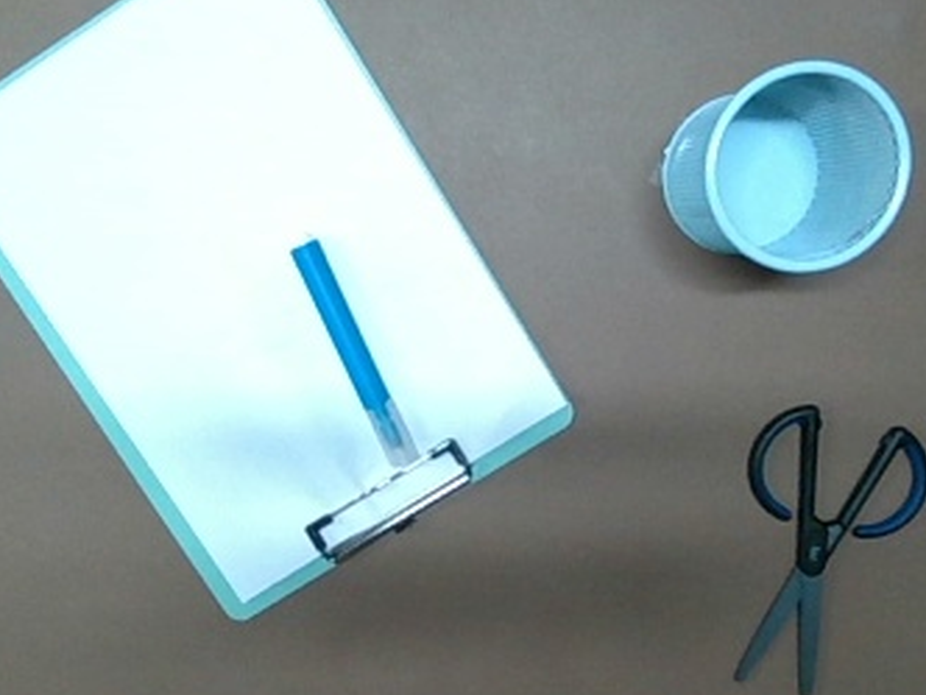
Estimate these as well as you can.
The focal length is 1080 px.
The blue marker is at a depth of 560 mm.
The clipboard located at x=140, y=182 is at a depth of 565 mm.
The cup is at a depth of 553 mm.
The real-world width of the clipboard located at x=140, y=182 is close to 222 mm.
